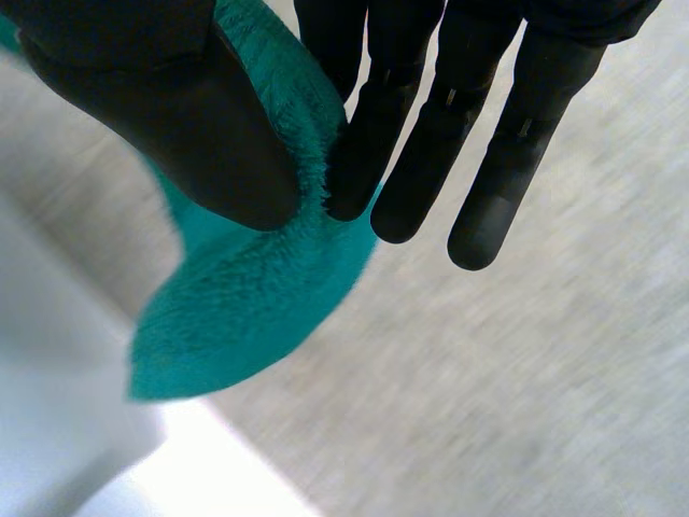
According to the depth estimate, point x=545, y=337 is 56 centimetres from the camera.
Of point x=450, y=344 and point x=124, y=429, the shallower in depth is point x=124, y=429.
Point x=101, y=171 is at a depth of 58 centimetres.
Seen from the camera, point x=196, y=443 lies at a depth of 50 centimetres.
